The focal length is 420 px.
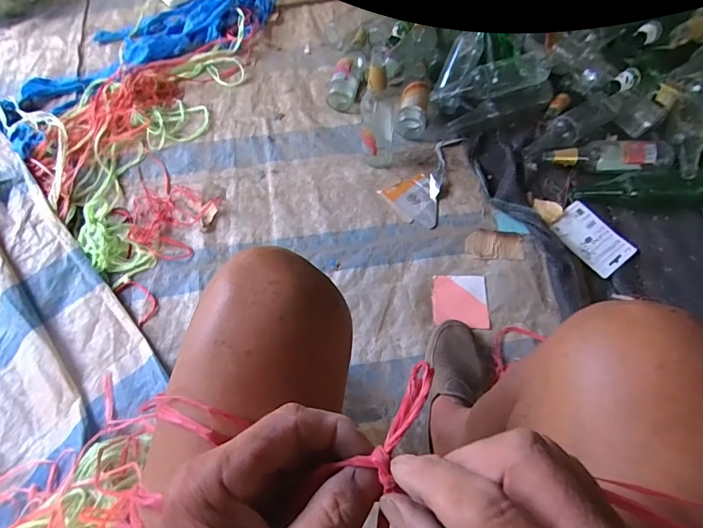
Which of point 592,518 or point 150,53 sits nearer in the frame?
point 592,518

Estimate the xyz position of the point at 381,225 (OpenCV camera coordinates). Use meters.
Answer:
(0.065, -0.085, 0.919)

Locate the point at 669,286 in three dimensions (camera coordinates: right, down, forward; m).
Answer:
(0.642, 0.046, 0.848)

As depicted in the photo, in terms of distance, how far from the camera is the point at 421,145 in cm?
103.0

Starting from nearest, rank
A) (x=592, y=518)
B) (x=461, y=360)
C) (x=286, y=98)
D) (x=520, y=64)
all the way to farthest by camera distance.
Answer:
(x=592, y=518), (x=461, y=360), (x=520, y=64), (x=286, y=98)

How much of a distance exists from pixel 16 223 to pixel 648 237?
4.467 feet

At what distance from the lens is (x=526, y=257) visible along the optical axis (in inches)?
34.61

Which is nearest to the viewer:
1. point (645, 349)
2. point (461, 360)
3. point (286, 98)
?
point (645, 349)

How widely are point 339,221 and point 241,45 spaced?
2.130 ft

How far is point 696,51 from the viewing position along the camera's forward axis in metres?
0.90

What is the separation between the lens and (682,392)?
0.23 meters

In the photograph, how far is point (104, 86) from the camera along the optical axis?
1.09 m

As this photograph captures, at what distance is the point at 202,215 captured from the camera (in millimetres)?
920

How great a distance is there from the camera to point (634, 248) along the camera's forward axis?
88.6 cm

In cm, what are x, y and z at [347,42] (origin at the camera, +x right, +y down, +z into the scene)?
(-1.2, -62.3, 118.3)

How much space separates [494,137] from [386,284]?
0.49m

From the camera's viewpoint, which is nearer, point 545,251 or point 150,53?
point 545,251

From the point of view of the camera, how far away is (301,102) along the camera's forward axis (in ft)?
3.62

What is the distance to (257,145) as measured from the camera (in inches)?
41.17

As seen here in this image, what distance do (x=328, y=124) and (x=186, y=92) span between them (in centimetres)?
40.0

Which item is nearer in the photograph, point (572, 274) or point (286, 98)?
point (572, 274)

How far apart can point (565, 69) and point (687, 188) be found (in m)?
0.39

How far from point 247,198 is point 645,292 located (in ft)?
2.83
